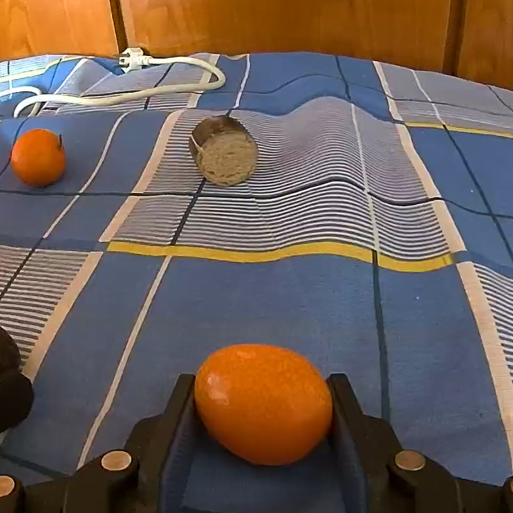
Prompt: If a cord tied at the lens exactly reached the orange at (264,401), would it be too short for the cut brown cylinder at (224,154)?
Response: yes

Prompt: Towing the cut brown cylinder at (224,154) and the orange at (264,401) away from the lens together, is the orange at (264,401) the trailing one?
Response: yes

